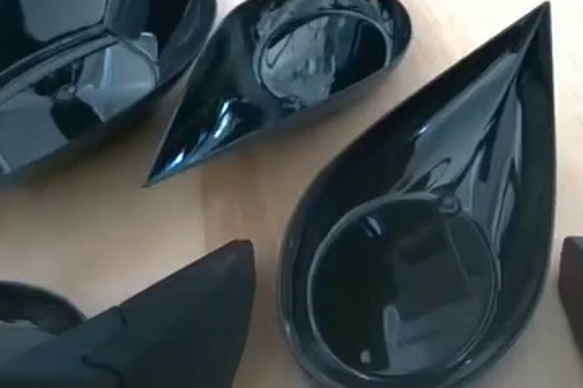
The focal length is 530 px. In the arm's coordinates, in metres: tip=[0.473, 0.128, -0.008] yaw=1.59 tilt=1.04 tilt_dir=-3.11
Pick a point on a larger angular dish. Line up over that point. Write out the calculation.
Larger angular dish: at (10, 38)
Where the gripper would land: (413, 260)
Offset right in the picture ≈ -0.100 m
Offset up in the picture ≈ 0.057 m
Picture right, in the arm's axes = (cos(yaw), sin(yaw)) = (cos(1.59), sin(1.59)) = (-0.019, 1.000)
Picture up, in the arm's axes = (-sin(yaw), cos(yaw)) = (-1.000, -0.019)
Move = offset right × picture right + offset up × picture up = -0.100 × (-0.019, 1.000) + 0.057 × (-1.000, -0.019) = (-0.055, -0.101) m
New position = tip + move = (0.473, 0.128) + (-0.055, -0.101) = (0.418, 0.027) m
Distance to move = √((-0.055)² + (-0.101)²) = 0.115 m
Lined up before the move (within 0.02 m)? 0.115 ≥ 0.02, so no
